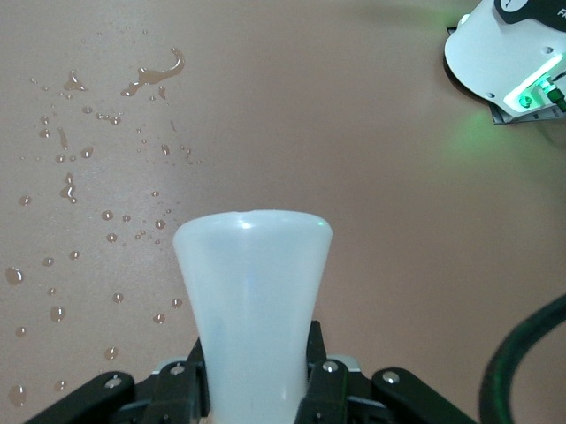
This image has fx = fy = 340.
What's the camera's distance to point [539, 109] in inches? About 19.3 inches
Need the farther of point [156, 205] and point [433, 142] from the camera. Point [433, 142]
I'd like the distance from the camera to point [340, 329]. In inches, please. About 12.9 inches
